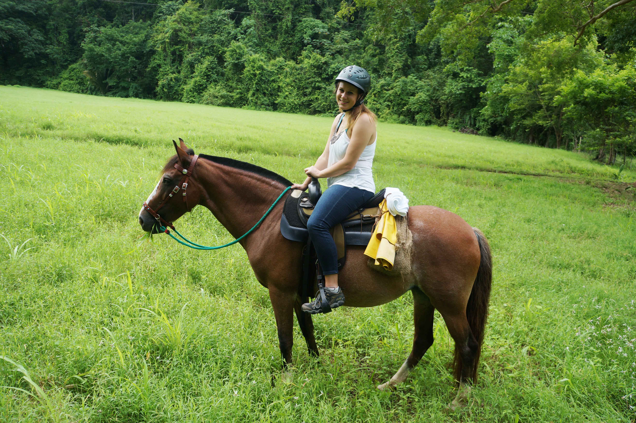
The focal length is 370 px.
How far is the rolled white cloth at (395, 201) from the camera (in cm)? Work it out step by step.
Opposite edges: (394, 187), (394, 216)
Physical size ≈ 23.8 cm
Size in pixels = 216 − 187 = 29 px
Depth = focal length × physical size ÷ size in pixels = 370 × 23.8 ÷ 29 = 303.7 cm
